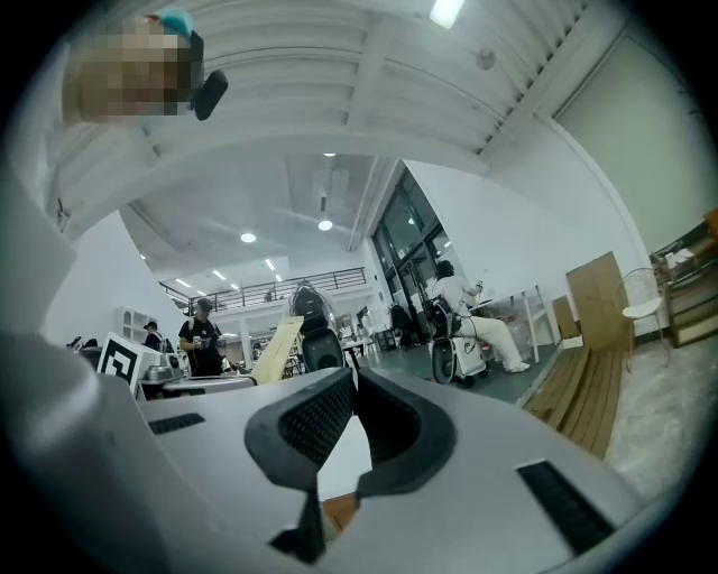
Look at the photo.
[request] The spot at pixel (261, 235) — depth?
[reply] 5.80 metres.
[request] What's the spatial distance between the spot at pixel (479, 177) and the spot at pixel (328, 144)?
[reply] 2.30 metres.
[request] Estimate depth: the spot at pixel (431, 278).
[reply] 4.14 metres.
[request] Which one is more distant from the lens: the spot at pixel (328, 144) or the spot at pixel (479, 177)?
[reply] The spot at pixel (479, 177).
